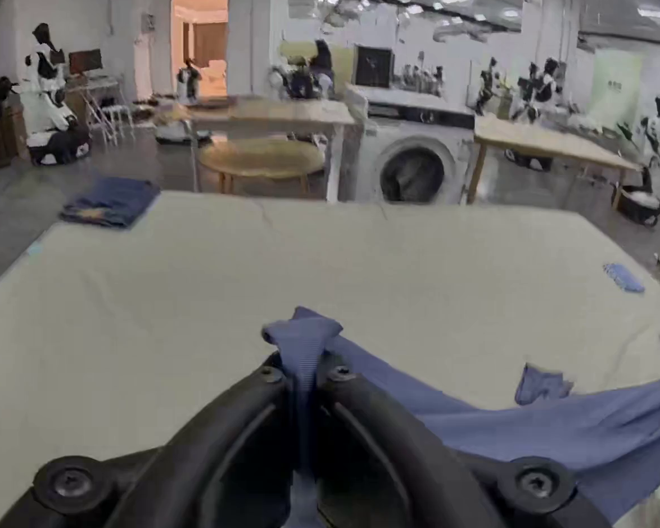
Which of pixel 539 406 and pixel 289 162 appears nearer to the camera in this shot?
pixel 539 406

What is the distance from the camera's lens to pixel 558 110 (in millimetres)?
3328

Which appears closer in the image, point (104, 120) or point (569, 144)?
point (569, 144)

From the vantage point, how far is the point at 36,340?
408 millimetres

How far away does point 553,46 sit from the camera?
14.424ft

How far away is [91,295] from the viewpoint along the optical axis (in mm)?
528

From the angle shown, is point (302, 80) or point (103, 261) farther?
point (302, 80)

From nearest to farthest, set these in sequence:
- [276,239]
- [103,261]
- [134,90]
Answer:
[103,261] → [276,239] → [134,90]

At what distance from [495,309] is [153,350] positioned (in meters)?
0.676

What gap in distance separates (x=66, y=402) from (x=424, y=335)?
0.613 metres

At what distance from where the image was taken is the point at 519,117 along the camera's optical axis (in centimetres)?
432.0

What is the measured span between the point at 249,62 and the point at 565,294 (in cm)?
614.9

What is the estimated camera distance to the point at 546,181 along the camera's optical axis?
3.477m

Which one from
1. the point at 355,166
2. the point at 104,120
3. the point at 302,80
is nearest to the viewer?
the point at 355,166

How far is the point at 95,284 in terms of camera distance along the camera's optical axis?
1.814 ft

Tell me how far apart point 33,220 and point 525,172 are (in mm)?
5312

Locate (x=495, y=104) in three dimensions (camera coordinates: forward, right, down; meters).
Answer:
(5.575, 3.541, -3.146)

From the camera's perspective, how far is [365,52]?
666.4cm

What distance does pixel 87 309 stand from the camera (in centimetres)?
49.7

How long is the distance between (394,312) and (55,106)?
3729 mm

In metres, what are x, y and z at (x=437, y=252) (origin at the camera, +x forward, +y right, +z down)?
(0.830, 0.286, -0.026)

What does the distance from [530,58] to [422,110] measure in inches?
236.80

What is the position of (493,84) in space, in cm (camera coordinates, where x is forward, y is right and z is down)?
(536.9, 350.1, -351.8)
